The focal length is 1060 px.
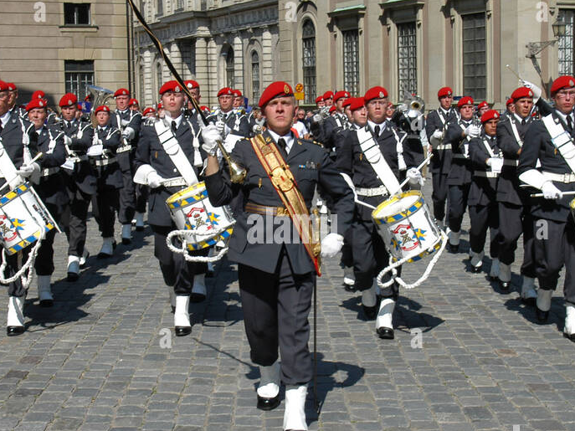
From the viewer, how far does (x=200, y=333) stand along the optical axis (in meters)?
9.37

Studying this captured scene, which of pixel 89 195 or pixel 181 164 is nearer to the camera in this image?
pixel 181 164

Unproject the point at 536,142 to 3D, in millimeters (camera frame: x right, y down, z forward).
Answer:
(2215, -645, 9457)

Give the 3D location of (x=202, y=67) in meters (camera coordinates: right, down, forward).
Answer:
(-5.55, -9.60, 69.54)

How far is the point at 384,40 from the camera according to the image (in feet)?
137

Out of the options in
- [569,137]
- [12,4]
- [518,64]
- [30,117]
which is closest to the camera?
[569,137]

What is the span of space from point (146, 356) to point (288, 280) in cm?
240

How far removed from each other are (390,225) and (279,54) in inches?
1735

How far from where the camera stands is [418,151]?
9.69 metres

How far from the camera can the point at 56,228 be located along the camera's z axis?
32.0 ft

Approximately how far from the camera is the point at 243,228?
6611mm

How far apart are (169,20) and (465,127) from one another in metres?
60.6

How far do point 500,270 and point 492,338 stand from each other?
2718 millimetres

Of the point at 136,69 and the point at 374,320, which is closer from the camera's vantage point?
the point at 374,320

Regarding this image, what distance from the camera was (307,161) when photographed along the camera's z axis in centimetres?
673

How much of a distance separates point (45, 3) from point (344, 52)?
40.1 ft

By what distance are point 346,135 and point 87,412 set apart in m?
3.78

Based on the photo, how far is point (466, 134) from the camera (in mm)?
14580

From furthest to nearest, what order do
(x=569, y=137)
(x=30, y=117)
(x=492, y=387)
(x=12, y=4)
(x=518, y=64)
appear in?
(x=12, y=4), (x=518, y=64), (x=30, y=117), (x=569, y=137), (x=492, y=387)

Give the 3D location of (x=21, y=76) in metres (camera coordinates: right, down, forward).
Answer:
(-10.12, -5.27, 40.71)

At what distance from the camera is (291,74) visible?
49707mm

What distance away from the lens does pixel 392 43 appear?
4109cm
